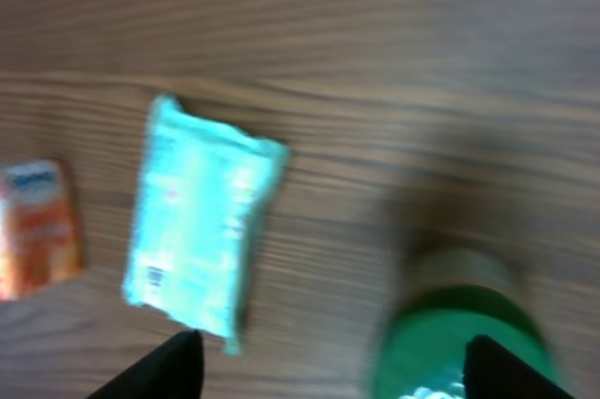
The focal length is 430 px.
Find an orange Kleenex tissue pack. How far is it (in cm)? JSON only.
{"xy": [13, 196], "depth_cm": 23.6}
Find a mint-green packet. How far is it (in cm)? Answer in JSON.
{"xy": [211, 173], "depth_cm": 22.0}
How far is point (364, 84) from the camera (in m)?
0.214
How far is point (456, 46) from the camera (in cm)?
20.0
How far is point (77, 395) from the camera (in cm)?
30.2
